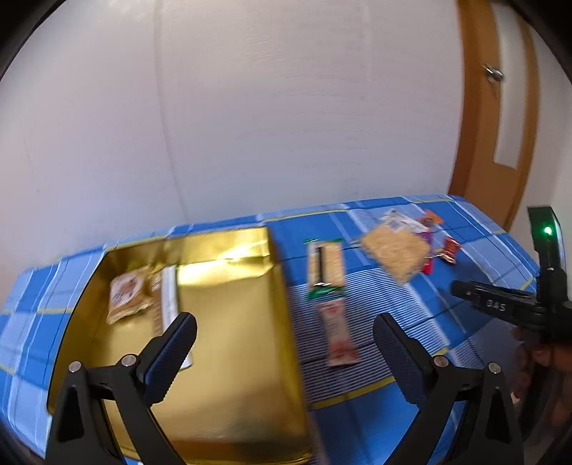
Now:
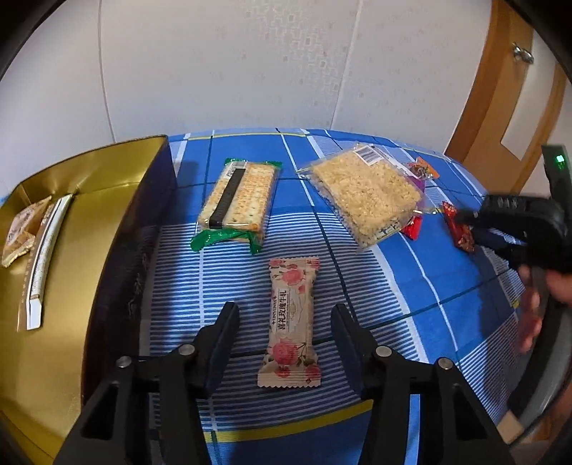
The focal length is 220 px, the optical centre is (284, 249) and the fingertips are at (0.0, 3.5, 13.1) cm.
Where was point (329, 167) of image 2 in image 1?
[371, 238]
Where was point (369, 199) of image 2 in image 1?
[400, 256]
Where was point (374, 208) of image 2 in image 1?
[403, 261]
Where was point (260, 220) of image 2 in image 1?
[344, 279]
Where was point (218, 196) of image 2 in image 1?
[314, 268]
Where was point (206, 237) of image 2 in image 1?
[314, 293]
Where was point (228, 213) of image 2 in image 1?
[324, 278]
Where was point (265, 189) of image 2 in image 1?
[340, 259]
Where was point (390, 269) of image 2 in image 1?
[418, 294]
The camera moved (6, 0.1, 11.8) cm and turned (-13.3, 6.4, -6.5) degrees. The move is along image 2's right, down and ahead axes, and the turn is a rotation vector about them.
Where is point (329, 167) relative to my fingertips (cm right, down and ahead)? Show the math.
Same point in image 1: (371, 238)
Lens distortion: too large to triangulate
Estimated depth ≈ 19.4 cm
Right of the camera ≈ 4.2 cm
Down from the camera ≈ -7.8 cm
From the fingertips = (right, down, depth) − fingertips = (4.2, -7.8, 19.4) − (0.0, 3.5, 13.1) = (4.2, -11.3, 6.3) cm
Between the fingers? no
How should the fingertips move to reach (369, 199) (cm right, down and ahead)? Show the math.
Same point in image 1: (400, 256)
Lens distortion: too large to triangulate
Estimated depth ≈ 16.8 cm
Right of the camera ≈ 7.0 cm
Down from the camera ≈ -4.1 cm
From the fingertips = (right, down, depth) − fingertips = (7.0, -4.1, 16.8) − (0.0, 3.5, 13.1) = (7.0, -7.6, 3.7) cm
Between the fingers? no
